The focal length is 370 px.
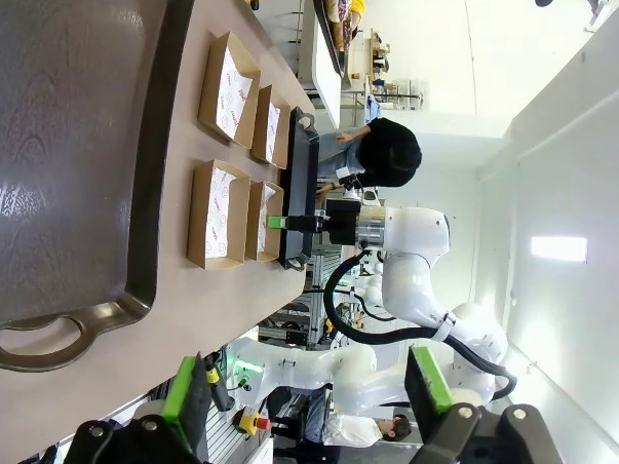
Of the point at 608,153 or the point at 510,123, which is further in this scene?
the point at 510,123

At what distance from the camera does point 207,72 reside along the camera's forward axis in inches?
18.34

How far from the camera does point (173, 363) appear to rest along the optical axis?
438 mm

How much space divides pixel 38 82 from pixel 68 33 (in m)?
0.05

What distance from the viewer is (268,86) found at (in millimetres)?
643

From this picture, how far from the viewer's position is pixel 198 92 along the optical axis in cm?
45.8

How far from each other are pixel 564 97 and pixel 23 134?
3424 mm

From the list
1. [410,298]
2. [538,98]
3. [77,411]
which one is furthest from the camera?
[538,98]

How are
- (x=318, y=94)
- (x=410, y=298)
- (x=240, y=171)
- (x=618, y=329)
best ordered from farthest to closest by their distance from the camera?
(x=618, y=329) > (x=318, y=94) > (x=410, y=298) > (x=240, y=171)

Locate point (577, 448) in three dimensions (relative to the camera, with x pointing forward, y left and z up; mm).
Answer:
(1668, -1756, -1404)

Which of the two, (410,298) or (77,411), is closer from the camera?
(77,411)

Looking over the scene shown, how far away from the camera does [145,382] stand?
0.37m

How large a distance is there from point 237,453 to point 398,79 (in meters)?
4.57

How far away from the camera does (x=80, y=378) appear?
0.27 meters

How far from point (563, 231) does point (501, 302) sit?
148.7 cm

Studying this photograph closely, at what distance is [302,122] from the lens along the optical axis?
0.97 meters

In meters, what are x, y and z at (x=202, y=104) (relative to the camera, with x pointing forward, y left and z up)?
(0.467, 0.143, 0.172)

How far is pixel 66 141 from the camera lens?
252 mm

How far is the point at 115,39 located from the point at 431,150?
4.79m

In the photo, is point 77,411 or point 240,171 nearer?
point 77,411

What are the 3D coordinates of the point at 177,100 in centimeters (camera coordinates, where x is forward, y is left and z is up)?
(41.0, 15.9, 15.9)

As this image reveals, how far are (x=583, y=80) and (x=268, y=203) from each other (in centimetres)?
276.1

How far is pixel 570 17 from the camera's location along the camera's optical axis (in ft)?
10.75
